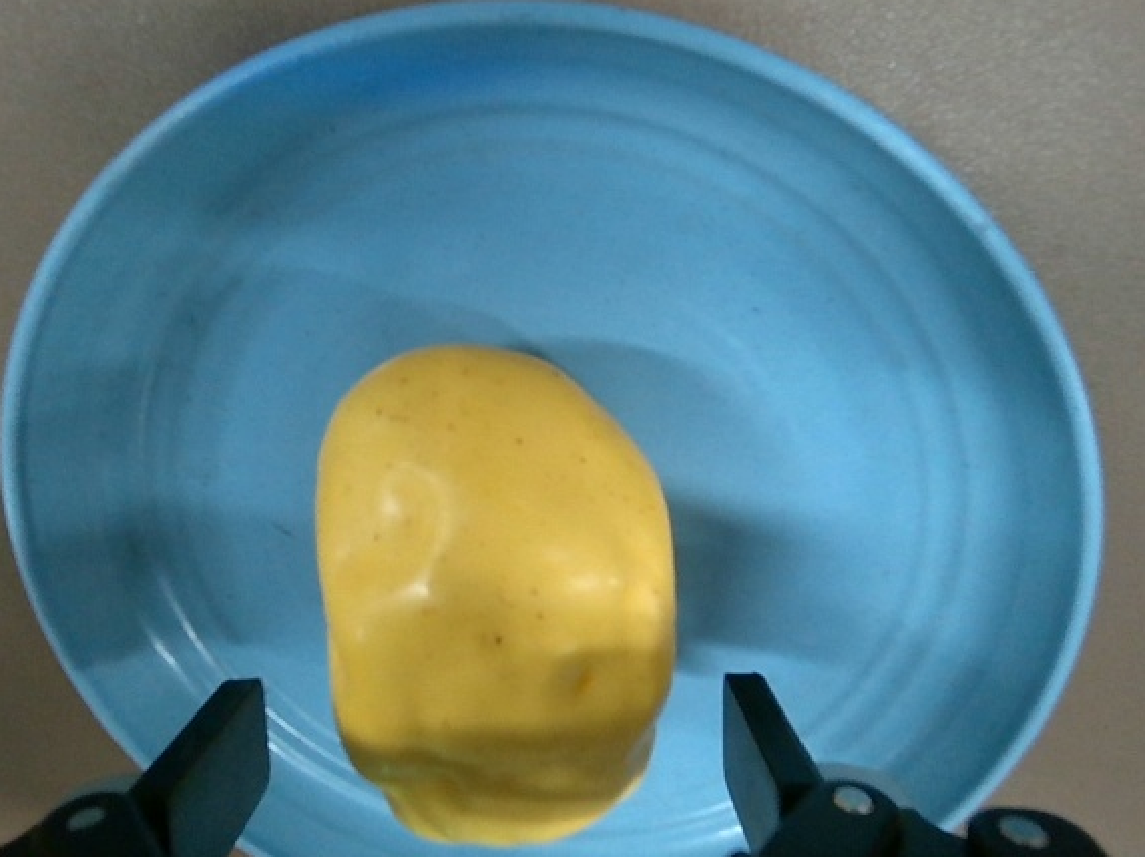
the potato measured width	2in
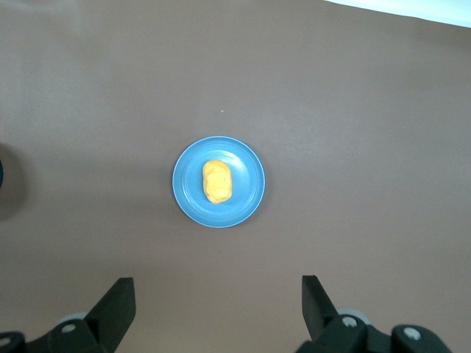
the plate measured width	8in
